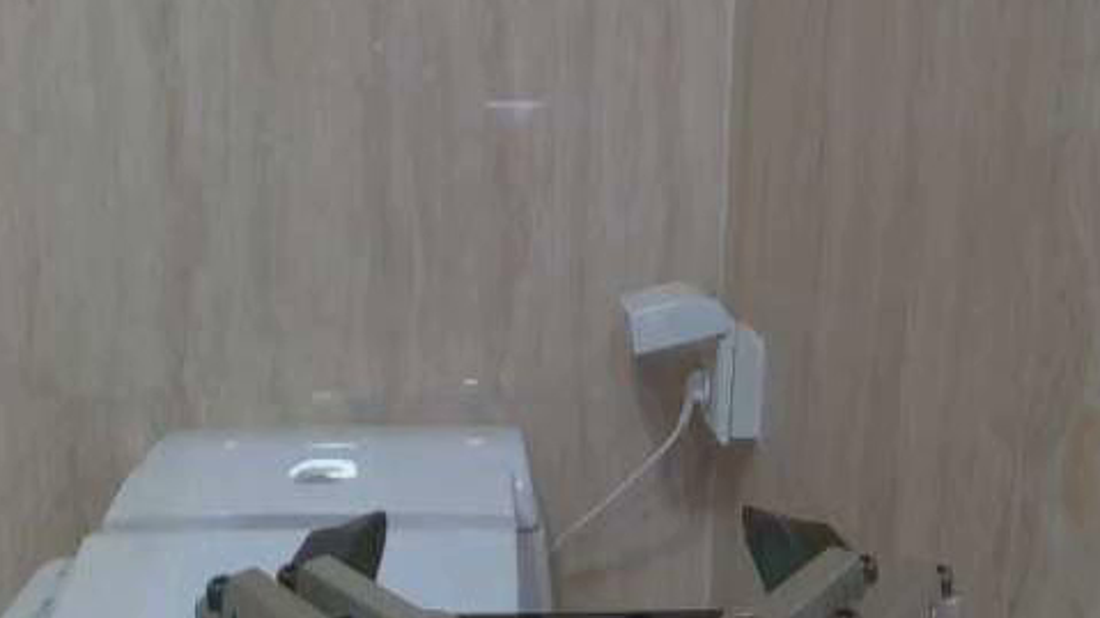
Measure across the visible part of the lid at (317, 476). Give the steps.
Physical size ≈ 39.1 cm
Opposite edges: (128, 481), (528, 471)
Apparent size = √((528 - 128)² + (481 - 471)²) = 400 px
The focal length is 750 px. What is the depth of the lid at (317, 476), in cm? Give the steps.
Distance = focal length × physical size / apparent size = 750 × 39.1 / 400 = 73.3 cm
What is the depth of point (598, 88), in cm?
95.8
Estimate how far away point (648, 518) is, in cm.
100.4
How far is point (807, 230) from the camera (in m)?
0.754
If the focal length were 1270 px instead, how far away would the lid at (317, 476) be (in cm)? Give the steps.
Distance = focal length × physical size / apparent size = 1270 × 39.1 / 400 = 124.1 cm
